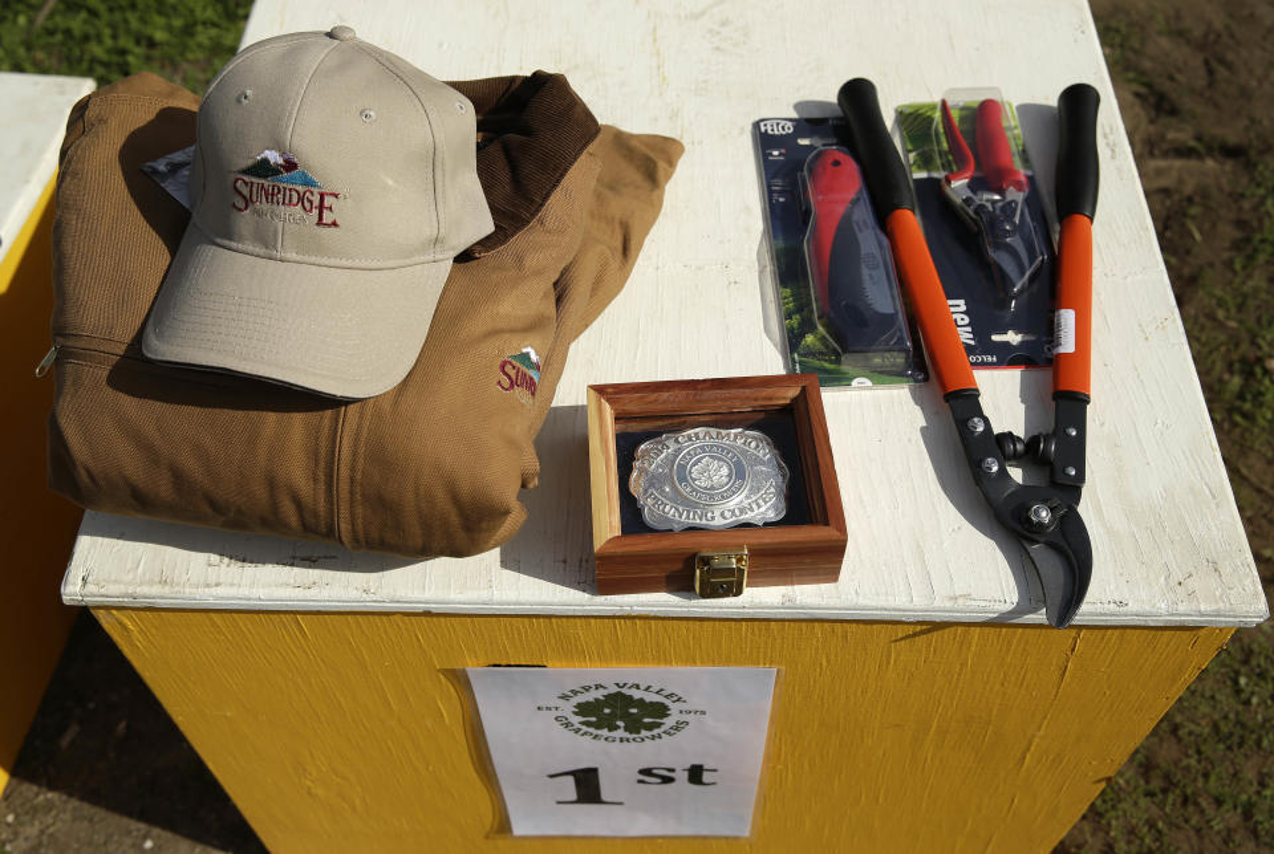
**Along the viewing direction, how far away is the blister package at (985,224)? I need it in metres.**
approximately 1.113 m

**the depth at the tan baseball cap at (320,218)? I need it in metres.**
approximately 0.903 m

**What's the depth of the wooden box at (681,549) in this frame? I need it in metres.**
approximately 0.919 m

**I'd like the distance from the camera to the brown canvas jacket at (304,438). I need it in metres.**
approximately 0.900 m

**Range to point (227,244)? I need it in metres.**
approximately 0.919 m

**Give me the depth of point (198,413). I need it in metres.**
approximately 0.911 m

